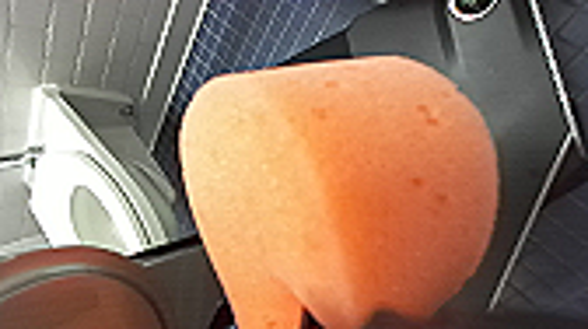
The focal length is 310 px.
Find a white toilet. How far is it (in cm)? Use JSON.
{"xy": [103, 194], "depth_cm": 74.8}
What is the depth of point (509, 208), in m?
0.369
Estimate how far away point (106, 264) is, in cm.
16.2
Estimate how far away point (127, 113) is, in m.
1.081
